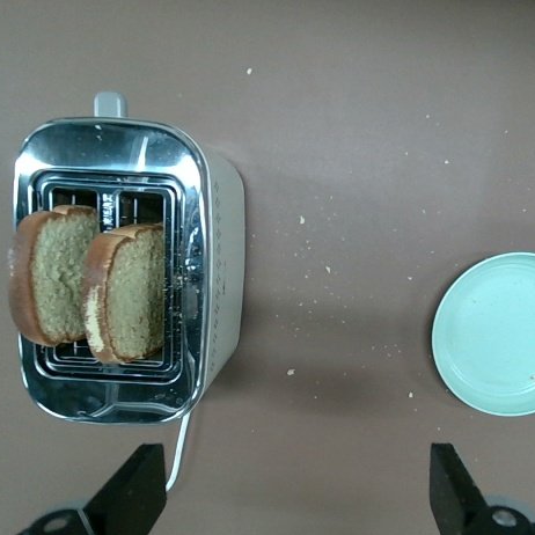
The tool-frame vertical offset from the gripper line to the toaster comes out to 13.0 centimetres up.
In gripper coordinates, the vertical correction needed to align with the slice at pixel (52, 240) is 7.9 centimetres up.
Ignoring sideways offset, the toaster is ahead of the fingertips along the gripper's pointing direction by 18.8 centimetres.
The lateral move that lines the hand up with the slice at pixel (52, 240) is 19.0 centimetres to the left.
